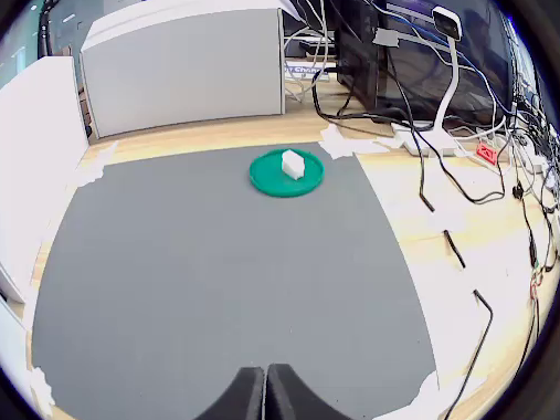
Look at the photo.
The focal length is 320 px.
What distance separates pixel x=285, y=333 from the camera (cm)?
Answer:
22.0 cm from the camera.
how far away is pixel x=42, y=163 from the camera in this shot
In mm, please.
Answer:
The depth is 292 mm.
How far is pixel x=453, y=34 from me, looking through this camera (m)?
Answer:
Roughly 0.278 m from the viewpoint.
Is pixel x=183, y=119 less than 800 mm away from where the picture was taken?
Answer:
Yes.
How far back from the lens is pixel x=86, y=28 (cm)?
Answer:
The camera is 259.4 cm from pixel x=86, y=28.
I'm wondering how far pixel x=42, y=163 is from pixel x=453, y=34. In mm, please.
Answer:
Roughly 615 mm.
